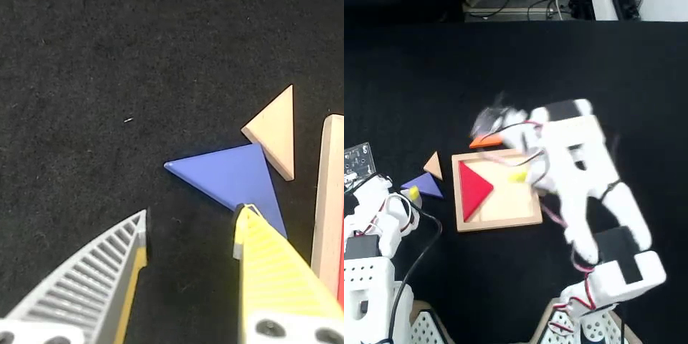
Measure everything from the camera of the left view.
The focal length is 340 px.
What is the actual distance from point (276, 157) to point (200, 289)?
0.072 metres

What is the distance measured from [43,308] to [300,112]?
152mm

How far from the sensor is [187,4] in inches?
7.18

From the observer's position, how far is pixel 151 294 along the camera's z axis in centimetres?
15.3

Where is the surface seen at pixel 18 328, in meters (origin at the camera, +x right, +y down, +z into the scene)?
(-0.033, 0.034, 0.075)

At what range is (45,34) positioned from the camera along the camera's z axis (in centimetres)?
16.7

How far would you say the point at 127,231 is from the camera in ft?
0.402

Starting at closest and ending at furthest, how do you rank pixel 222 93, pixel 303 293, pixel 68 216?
pixel 303 293, pixel 68 216, pixel 222 93

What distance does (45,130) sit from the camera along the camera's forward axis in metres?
0.159

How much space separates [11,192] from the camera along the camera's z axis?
15.2 centimetres

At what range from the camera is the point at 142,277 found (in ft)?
0.504

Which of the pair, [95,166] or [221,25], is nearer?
[95,166]

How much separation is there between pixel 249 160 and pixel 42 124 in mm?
99

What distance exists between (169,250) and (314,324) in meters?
0.088

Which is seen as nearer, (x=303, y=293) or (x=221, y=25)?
(x=303, y=293)

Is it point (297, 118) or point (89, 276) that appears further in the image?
point (297, 118)

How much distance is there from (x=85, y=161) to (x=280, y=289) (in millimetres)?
103

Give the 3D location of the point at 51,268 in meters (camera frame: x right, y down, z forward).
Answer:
(-0.052, 0.042, 0.148)

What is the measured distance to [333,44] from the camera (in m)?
0.191

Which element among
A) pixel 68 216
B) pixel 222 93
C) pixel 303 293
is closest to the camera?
pixel 303 293

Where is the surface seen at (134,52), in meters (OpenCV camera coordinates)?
(-0.019, -0.060, 0.173)

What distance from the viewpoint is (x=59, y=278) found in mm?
95

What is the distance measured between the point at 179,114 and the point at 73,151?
0.178 feet
